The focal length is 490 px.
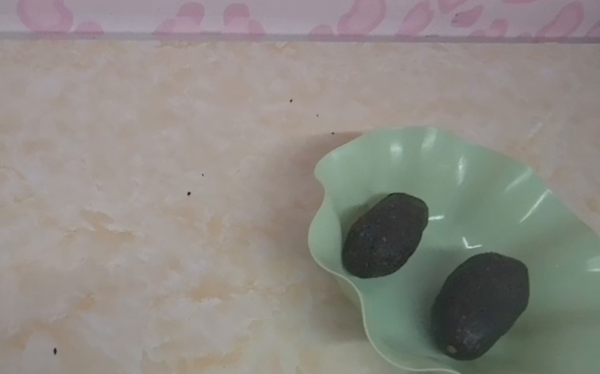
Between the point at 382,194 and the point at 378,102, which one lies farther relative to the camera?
the point at 378,102

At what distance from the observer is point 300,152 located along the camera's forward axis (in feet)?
1.640

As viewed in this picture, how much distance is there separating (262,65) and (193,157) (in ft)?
0.524

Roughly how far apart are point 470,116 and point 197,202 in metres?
0.339

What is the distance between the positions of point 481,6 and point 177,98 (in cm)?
43.3

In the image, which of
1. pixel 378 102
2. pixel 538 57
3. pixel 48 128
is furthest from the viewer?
pixel 538 57

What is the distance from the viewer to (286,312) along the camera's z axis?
1.257ft

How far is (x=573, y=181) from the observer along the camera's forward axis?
0.597 metres

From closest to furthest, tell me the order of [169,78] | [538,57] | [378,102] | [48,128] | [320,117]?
1. [48,128]
2. [169,78]
3. [320,117]
4. [378,102]
5. [538,57]

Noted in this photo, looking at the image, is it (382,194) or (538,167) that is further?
(538,167)

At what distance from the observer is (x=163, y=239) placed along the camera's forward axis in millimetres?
386

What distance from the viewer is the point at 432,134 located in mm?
463

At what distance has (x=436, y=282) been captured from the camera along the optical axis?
44.2 centimetres

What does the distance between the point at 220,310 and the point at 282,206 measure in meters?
0.118

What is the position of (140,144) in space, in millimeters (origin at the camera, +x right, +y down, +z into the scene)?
(-148, -37, 440)

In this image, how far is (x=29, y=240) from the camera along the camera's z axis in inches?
13.50

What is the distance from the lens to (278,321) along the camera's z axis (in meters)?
0.377

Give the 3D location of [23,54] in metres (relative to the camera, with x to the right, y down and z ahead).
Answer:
(-0.279, -0.129, 0.464)

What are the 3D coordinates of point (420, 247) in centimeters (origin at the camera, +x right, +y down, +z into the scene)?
(9.5, 5.1, 45.9)

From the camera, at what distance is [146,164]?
42.8 cm

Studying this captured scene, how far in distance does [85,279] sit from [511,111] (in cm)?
50.9

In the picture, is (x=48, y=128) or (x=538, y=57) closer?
(x=48, y=128)

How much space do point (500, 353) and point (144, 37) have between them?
44.4 centimetres
